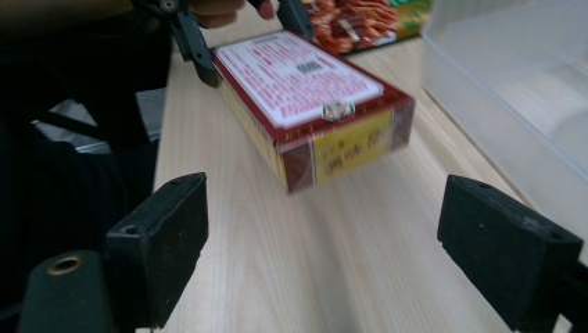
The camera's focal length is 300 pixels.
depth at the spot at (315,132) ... 4.3 in.
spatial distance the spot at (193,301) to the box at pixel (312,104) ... 5.3 in.
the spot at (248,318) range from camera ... 6.5 in.
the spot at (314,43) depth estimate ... 6.8 in.
